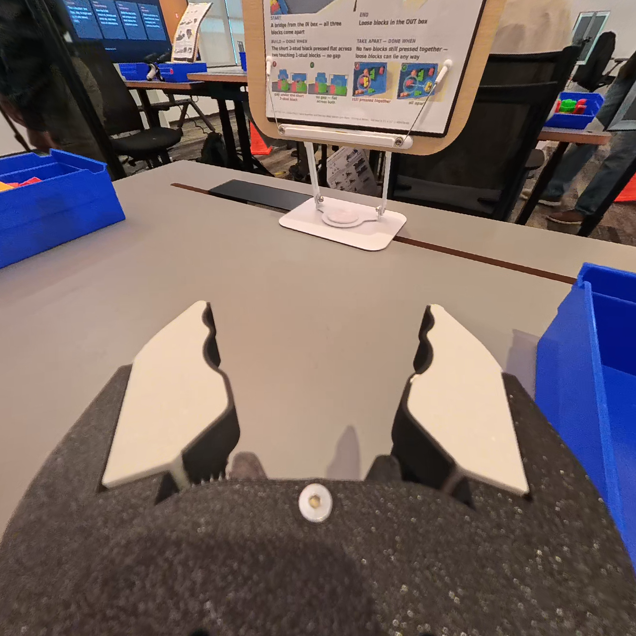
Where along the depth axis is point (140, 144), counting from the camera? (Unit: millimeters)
Roughly 2025 mm
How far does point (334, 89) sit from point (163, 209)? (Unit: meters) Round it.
Roughly 0.43 m
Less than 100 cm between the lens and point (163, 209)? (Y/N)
Y
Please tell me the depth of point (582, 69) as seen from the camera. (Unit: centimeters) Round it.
Roughly 282 cm
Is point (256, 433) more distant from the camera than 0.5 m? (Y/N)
N
